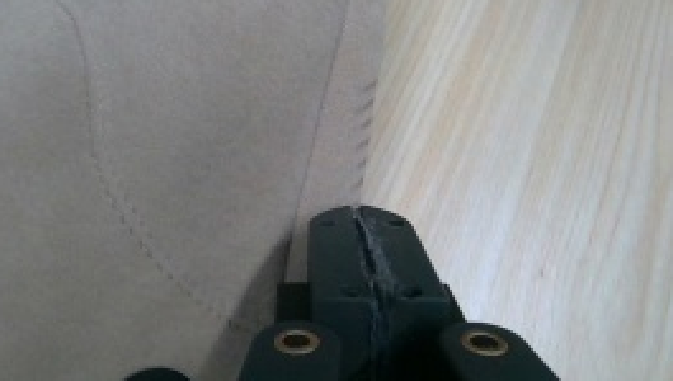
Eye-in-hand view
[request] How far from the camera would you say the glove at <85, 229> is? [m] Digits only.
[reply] 0.101
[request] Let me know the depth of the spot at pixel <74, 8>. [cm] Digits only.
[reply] 13.4
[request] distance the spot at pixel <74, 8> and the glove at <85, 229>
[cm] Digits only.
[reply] 6.4
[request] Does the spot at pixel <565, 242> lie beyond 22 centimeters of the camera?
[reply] no
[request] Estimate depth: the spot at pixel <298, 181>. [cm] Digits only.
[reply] 12.4
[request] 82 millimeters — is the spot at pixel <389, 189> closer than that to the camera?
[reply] no
